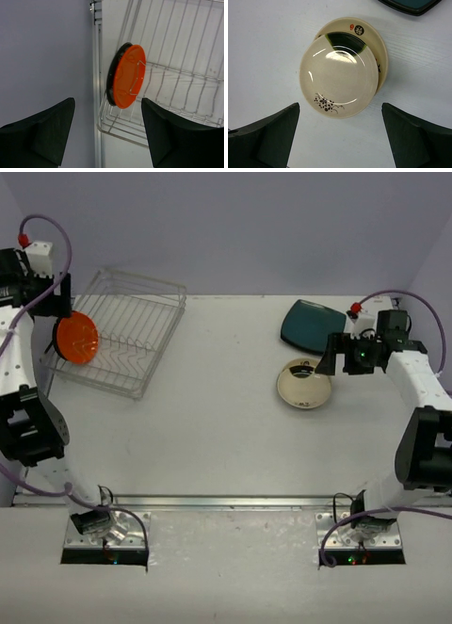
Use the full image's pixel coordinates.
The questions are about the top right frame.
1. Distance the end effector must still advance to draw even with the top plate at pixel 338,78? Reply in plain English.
The approach depth from the fingertips to the top plate at pixel 338,78 is about 9.8 centimetres.
